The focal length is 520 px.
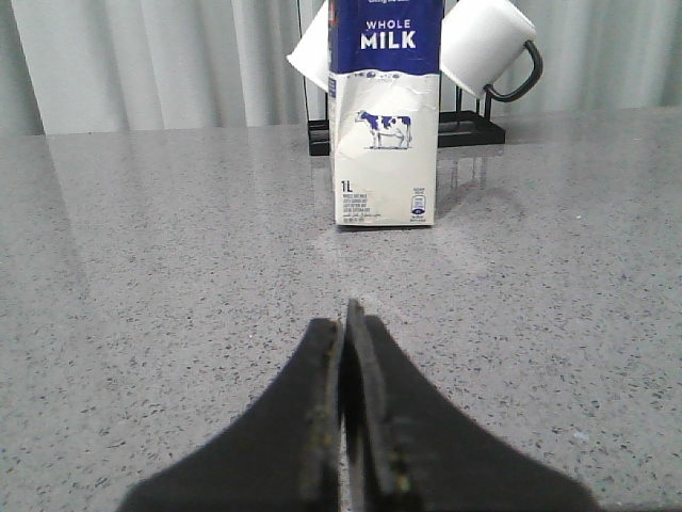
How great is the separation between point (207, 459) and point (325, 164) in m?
0.507

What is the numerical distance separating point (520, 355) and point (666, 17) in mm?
710

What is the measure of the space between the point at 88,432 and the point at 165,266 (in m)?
0.152

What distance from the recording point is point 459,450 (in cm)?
6.7

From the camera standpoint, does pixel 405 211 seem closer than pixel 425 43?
No

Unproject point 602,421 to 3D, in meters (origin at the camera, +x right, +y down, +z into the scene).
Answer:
(0.103, 0.075, 0.208)

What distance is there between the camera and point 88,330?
0.288 metres

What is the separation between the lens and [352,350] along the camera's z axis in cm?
10.7

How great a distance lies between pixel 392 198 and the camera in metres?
0.378

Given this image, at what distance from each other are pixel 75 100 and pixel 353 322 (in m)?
0.769

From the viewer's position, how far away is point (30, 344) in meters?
0.279

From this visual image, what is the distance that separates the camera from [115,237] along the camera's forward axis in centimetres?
40.6

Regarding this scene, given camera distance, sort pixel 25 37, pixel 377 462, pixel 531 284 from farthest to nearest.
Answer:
pixel 25 37
pixel 531 284
pixel 377 462

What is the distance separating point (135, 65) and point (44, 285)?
0.490m

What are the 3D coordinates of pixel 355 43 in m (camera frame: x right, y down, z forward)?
(0.009, -0.122, 0.339)

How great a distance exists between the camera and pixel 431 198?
0.379 m

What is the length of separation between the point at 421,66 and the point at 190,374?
233mm

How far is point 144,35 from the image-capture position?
720 millimetres

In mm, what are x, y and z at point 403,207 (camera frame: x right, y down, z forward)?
(45, -18, 381)

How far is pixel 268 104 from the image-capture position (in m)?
0.760

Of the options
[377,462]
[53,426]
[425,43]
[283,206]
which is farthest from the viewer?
[283,206]

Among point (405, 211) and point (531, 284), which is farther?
point (405, 211)

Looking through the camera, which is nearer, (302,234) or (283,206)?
(302,234)
